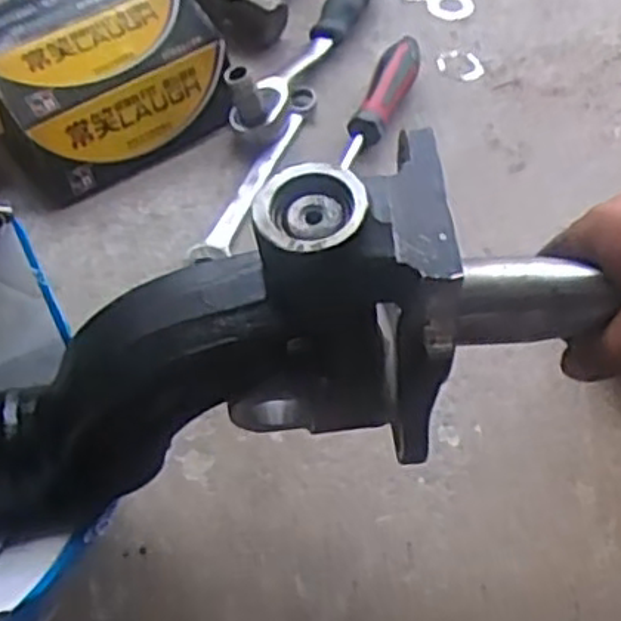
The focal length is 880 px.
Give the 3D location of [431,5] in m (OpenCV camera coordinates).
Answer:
(0.110, -0.279, 0.808)

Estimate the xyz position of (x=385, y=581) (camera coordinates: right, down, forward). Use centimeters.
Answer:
(4.2, 15.2, 49.3)

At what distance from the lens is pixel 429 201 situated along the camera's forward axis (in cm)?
34.7

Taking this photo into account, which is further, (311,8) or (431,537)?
(311,8)

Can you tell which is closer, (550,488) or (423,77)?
(550,488)

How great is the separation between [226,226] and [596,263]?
0.297 meters

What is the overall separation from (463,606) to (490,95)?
0.426 meters

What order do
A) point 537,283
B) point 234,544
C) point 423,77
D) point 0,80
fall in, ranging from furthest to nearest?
point 423,77
point 0,80
point 234,544
point 537,283

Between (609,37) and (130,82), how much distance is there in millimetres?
421

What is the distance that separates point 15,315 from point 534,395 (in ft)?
1.068

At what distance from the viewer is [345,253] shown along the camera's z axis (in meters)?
0.331

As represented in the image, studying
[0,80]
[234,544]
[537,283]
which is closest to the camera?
[537,283]

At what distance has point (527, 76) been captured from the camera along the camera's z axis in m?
0.747

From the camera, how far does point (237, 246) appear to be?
62.8 centimetres

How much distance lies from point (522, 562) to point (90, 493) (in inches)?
9.71

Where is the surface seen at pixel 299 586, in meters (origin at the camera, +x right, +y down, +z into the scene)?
(-0.006, 0.154, 0.490)

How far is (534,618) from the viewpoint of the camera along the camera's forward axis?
19.04 inches

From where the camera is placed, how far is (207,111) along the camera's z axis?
68.0cm

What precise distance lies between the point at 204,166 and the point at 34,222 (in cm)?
13.4

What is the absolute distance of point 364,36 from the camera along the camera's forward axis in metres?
0.761

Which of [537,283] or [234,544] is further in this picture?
[234,544]

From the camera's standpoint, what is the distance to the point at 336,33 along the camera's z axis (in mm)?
742

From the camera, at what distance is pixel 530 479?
538 mm
